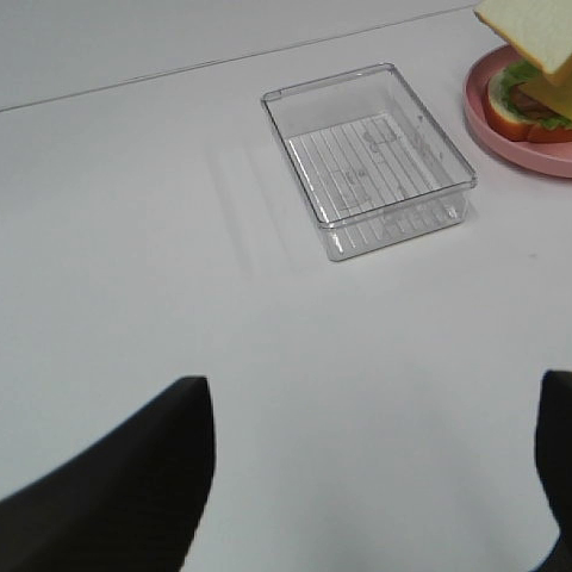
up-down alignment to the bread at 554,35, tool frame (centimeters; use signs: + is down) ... -7.3
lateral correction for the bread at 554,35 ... right
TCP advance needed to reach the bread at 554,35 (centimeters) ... 40.5
